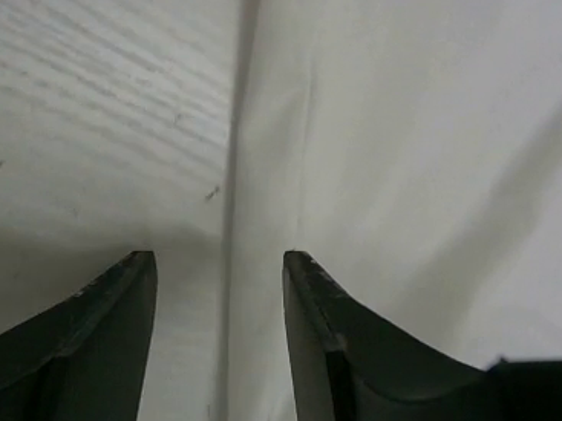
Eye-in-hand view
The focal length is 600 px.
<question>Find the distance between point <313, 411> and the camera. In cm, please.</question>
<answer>10.1</answer>
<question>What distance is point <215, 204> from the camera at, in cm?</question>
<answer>16.2</answer>
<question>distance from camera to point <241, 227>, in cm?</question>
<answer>16.9</answer>
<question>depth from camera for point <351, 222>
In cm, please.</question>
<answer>19.4</answer>
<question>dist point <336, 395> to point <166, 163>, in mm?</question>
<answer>88</answer>
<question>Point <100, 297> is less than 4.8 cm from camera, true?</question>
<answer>No.</answer>
